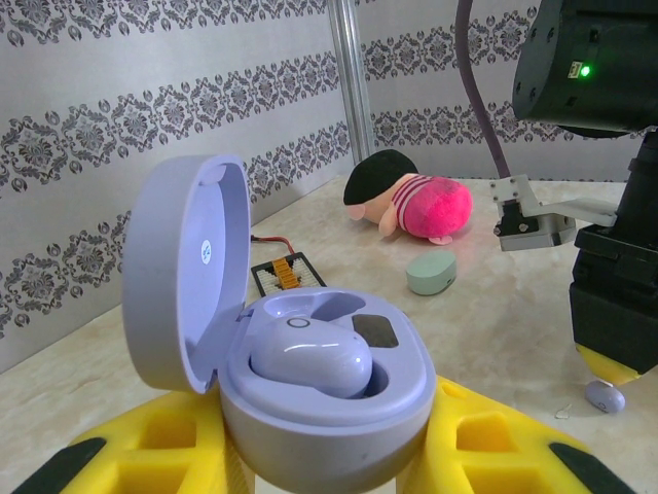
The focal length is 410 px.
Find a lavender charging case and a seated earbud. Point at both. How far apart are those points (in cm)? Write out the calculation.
Lavender charging case: pixel (309, 442), depth ≈ 6.0 cm
Seated earbud: pixel (316, 354), depth ≈ 6.9 cm
Difference in the image plane ≈ 1.1 cm
Depth difference = 6.9 − 6.0 = 0.9 cm
Total distance = √(difference in the image plane² + depth difference²) = √(1.1² + 0.9²) = 1.4 cm
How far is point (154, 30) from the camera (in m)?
0.51
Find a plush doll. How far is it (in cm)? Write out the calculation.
Pixel: (387, 192)
Edges: (352, 173), (459, 229)
Size in pixels = √((459 − 352)² + (229 − 173)²) = 121 px
Physical size ≈ 16.4 cm
Depth = focal length × physical size / size in pixels = 410 × 16.4 / 121 = 55.6 cm
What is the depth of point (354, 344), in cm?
7.2
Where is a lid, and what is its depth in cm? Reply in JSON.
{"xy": [168, 347], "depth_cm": 6.4}
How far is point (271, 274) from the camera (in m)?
0.47
